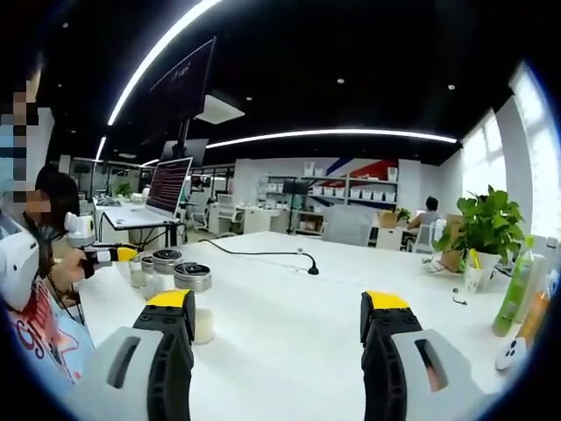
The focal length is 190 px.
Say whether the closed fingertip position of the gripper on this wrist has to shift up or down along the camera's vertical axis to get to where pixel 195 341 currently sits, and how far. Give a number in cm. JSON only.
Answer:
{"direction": "down", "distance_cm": 14.3}

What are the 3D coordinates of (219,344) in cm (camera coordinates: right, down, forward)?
(-9.2, 20.9, 21.8)

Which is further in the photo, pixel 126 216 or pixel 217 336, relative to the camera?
pixel 126 216

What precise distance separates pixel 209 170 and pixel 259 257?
5.664 m

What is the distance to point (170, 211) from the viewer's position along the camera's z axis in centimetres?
62.6

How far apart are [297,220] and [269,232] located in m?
4.024

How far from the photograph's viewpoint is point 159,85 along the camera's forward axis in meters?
0.651

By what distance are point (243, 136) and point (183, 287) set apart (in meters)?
4.946

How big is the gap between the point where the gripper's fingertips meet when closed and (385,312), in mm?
69

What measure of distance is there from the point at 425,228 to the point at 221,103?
12.049 ft

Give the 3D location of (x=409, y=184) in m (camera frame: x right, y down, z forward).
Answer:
(3.615, -0.683, 4.135)

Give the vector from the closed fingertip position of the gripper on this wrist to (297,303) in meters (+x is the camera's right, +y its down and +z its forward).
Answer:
(0.031, 0.159, 0.250)

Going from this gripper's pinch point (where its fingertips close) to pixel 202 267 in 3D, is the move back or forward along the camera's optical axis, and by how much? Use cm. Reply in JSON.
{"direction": "forward", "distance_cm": 11.0}

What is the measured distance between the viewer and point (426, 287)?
16.40 inches

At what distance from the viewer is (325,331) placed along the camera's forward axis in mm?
273

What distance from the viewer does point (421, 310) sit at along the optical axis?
29.5cm

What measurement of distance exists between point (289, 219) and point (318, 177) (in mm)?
1729

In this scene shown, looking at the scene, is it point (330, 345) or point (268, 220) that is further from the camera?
point (268, 220)

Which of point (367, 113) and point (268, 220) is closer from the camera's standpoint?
point (367, 113)

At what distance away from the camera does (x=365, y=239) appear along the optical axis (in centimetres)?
141.4

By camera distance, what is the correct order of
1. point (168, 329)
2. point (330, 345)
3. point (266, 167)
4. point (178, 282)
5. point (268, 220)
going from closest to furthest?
1. point (168, 329)
2. point (178, 282)
3. point (330, 345)
4. point (268, 220)
5. point (266, 167)

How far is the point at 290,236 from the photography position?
1233 mm

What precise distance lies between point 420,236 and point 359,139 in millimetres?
3300

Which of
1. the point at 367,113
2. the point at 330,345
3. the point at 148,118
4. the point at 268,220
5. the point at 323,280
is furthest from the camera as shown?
the point at 268,220

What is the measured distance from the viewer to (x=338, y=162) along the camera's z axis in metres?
5.198

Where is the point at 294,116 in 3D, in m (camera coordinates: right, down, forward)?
(0.326, -1.891, 3.403)

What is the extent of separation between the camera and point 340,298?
40.6cm
